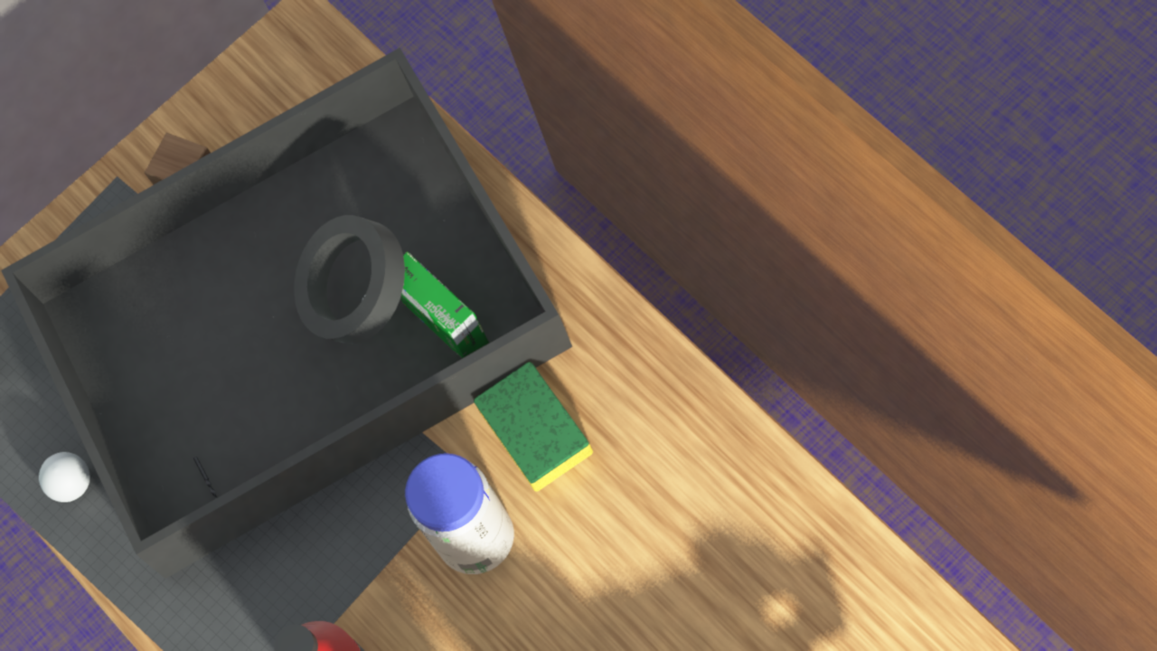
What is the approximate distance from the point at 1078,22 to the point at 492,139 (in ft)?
2.424

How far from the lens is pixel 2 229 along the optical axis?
242.9cm

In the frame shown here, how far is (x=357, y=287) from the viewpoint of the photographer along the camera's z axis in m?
1.989

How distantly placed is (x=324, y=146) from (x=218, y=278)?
15.6 cm

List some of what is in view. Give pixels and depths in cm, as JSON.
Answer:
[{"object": "jar", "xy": [459, 514], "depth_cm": 175.6}, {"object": "box", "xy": [441, 309], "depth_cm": 189.0}]

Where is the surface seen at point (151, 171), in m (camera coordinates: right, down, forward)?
(-0.383, -0.138, 2.019)

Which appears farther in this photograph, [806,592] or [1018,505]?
[1018,505]

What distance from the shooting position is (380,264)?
1885 mm

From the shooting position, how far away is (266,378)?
1.970 metres

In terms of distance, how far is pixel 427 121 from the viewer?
203.9 centimetres

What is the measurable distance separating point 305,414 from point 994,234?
0.617m

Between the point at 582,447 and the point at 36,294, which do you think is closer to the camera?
the point at 582,447

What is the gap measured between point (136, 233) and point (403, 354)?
271mm

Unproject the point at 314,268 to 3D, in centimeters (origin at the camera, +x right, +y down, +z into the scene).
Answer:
(-22.8, -4.9, 194.2)

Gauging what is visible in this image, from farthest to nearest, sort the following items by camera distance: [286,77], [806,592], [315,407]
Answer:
1. [286,77]
2. [315,407]
3. [806,592]

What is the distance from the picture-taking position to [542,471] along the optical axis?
187.3 cm

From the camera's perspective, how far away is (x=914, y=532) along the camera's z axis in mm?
2559

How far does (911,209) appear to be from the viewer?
5.917 ft
